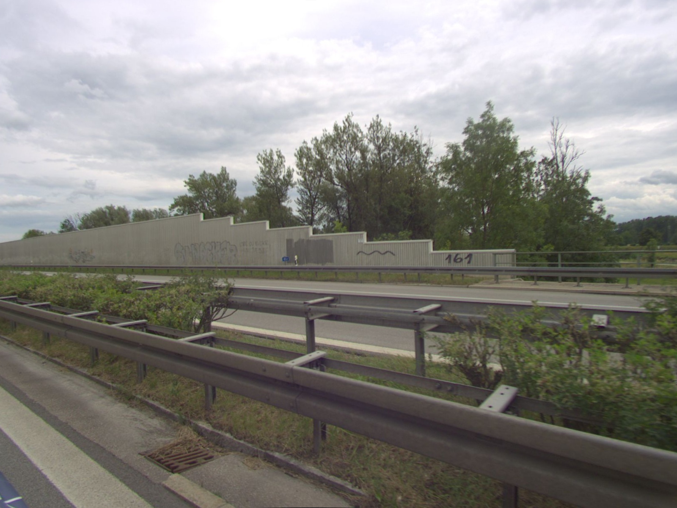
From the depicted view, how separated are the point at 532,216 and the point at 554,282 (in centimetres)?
933

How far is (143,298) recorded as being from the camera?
7.11m

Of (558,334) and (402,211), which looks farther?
(402,211)

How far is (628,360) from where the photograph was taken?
7.73 feet

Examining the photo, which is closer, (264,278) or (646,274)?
(646,274)

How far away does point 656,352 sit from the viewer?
8.75ft

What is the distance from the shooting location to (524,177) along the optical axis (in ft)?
82.1

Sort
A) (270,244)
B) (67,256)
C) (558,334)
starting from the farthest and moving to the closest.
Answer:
(67,256) → (270,244) → (558,334)

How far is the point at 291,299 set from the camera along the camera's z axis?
533cm

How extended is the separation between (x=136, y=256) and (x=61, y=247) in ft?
65.9

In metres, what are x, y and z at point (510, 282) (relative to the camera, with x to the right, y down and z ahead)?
(6.68, 1.08, 16.90)

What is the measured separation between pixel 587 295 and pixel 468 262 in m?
6.32

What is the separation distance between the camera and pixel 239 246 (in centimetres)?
2860

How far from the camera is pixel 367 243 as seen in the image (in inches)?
880

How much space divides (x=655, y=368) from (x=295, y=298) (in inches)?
151

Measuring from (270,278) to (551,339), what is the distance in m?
22.3

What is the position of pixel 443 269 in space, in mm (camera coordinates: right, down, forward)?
(4238, 617, 17482)

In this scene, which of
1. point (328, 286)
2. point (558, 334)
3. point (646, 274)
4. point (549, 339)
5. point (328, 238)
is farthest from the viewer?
point (328, 238)

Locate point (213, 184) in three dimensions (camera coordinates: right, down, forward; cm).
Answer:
(-2278, -1238, 7579)

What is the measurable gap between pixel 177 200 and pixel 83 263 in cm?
2648

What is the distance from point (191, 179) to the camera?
74338 millimetres

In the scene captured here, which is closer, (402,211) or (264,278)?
(264,278)

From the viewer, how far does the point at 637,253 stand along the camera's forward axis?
47.8 ft
